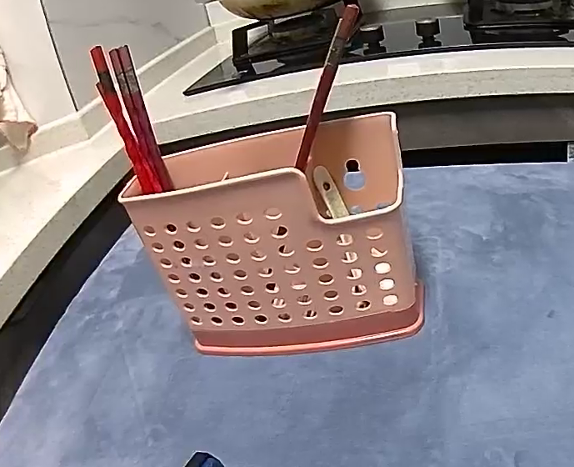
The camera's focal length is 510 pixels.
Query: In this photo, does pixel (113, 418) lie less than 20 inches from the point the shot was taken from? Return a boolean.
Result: true
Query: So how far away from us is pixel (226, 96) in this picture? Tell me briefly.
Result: Roughly 31.9 inches.
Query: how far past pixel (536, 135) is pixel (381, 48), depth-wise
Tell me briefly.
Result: 5.5 inches behind.
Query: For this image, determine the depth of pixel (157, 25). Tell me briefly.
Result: It's roughly 42.5 inches from the lens.
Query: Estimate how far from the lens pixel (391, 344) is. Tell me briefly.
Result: About 14.0 inches from the camera.
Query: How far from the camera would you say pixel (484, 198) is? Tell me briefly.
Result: I'd say 18.4 inches.
